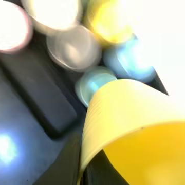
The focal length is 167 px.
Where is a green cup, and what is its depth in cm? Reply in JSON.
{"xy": [93, 84], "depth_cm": 29.5}
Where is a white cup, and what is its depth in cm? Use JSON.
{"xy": [54, 9], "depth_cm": 28.1}
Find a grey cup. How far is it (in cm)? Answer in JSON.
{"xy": [74, 47], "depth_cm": 29.9}
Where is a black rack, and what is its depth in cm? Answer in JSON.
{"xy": [36, 90], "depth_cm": 35.0}
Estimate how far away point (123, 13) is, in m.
0.310
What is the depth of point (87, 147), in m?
0.080
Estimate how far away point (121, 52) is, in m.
0.314
